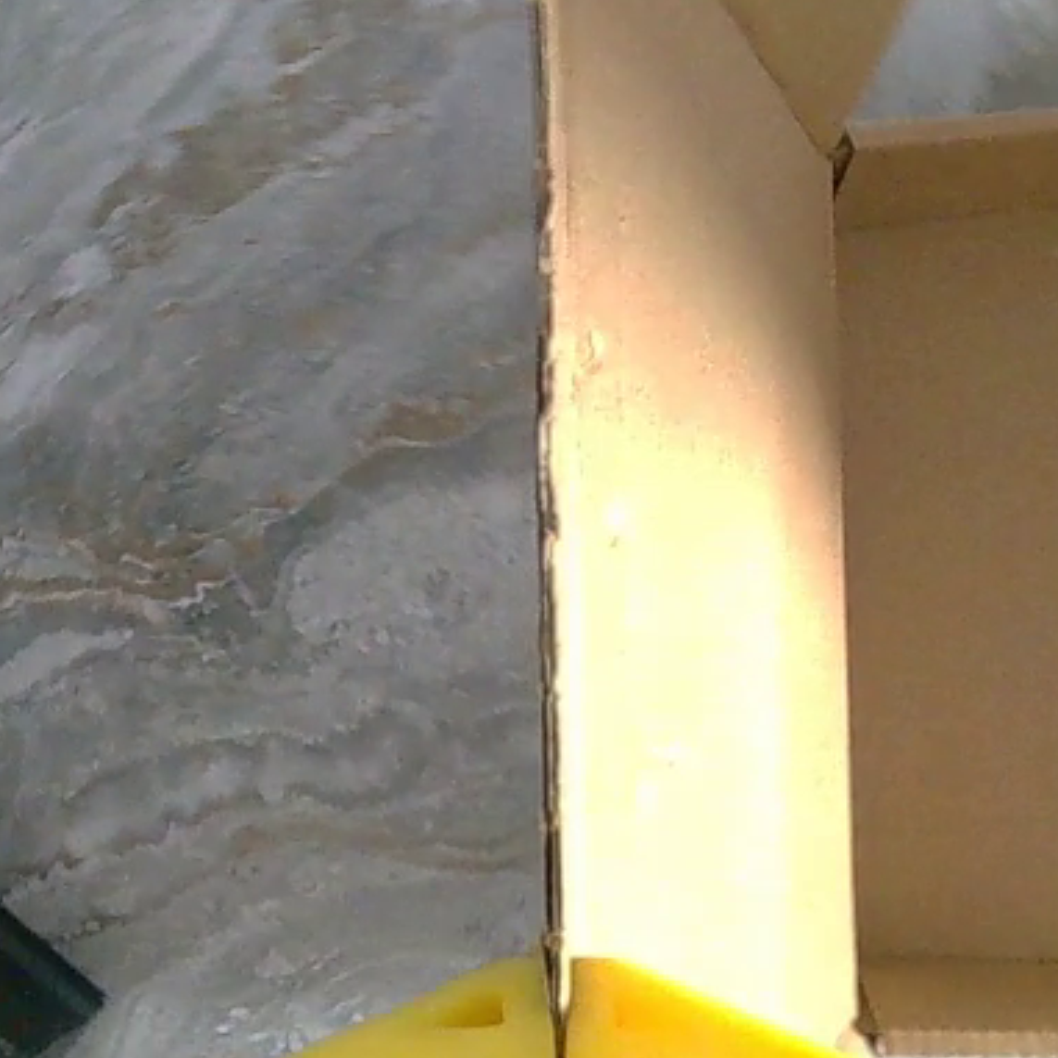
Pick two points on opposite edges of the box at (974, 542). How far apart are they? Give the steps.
Actual size ≈ 20.5 cm
Edges: (974, 120), (974, 1051)
Apparent size = 1051 − 120 = 931 px
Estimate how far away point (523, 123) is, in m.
0.296
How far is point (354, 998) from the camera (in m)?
0.289
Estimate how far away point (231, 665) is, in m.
0.295
